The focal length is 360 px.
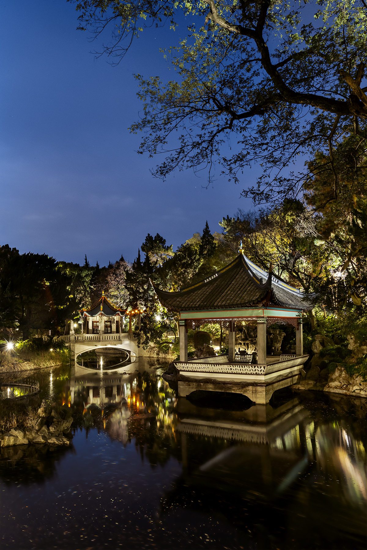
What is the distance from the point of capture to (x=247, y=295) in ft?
44.7

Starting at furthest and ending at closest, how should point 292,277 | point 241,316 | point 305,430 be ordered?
point 292,277
point 241,316
point 305,430

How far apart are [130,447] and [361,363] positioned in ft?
32.4

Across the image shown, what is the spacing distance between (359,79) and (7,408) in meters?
14.1

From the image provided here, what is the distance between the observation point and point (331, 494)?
6.68m

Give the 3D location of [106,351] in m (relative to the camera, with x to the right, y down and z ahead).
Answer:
(-8.54, 8.58, 40.19)

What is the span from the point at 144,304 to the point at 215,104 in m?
24.8

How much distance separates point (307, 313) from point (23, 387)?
15905 millimetres

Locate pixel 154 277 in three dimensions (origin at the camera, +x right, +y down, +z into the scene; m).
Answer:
(-2.32, 0.19, 29.25)

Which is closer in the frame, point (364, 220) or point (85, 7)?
point (85, 7)

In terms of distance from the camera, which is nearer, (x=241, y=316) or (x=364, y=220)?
(x=364, y=220)

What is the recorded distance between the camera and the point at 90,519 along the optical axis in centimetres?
589

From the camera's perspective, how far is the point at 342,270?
41.2 feet

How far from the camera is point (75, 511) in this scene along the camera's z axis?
6.21m

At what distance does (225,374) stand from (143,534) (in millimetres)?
8546

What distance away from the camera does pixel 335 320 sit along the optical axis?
20750mm

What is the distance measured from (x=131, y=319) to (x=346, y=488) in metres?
26.6

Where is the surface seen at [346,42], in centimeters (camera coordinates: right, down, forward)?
(305, -433, 671)

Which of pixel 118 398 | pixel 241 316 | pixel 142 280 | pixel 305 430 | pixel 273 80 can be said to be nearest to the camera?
pixel 273 80

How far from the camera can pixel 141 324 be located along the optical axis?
104 ft

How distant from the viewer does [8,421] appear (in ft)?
35.2

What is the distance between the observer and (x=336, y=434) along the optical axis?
10227 mm
